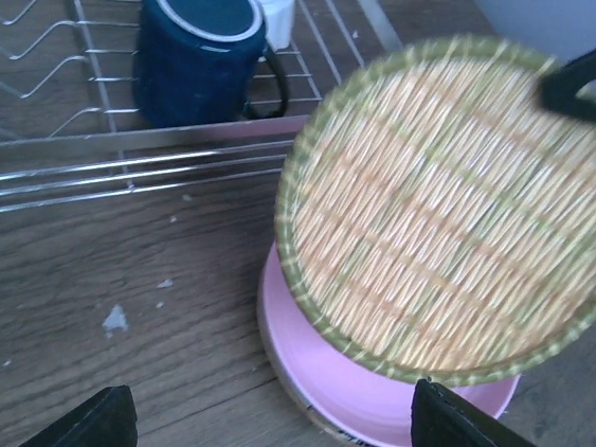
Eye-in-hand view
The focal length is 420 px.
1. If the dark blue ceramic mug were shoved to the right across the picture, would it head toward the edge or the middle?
the middle
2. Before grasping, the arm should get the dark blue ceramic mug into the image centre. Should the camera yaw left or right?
left
